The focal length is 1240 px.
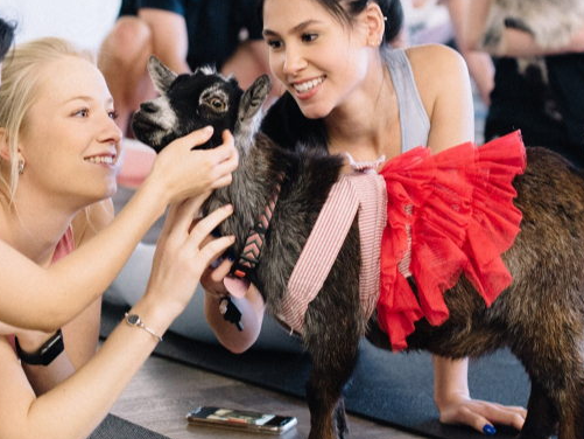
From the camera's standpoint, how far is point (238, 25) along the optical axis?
5.20 metres

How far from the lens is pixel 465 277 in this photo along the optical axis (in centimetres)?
212

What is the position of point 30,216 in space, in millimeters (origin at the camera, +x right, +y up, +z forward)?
(-466, 5, 2223)

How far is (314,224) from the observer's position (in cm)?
211

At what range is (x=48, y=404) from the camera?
6.59 feet

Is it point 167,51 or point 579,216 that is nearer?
point 579,216

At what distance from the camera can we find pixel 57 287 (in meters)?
1.83

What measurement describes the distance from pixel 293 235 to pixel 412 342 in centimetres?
29

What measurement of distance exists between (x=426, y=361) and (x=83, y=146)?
124cm

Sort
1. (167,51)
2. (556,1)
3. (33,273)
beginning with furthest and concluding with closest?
1. (167,51)
2. (556,1)
3. (33,273)

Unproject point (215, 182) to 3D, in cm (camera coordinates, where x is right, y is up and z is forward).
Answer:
(-12, 6, 199)

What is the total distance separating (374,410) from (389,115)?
2.06ft

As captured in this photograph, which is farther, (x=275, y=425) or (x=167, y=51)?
(x=167, y=51)

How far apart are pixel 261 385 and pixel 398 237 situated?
0.82 metres

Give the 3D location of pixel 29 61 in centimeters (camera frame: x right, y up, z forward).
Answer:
(-46, 28, 218)

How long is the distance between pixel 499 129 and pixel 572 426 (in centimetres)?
207

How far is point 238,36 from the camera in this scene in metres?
5.24

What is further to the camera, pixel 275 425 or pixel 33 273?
pixel 275 425

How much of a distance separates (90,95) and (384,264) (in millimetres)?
588

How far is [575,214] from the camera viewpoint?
2.16 m

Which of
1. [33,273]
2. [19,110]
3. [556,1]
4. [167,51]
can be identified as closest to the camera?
[33,273]

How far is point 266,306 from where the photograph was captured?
219cm

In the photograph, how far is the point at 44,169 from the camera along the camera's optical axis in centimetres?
216
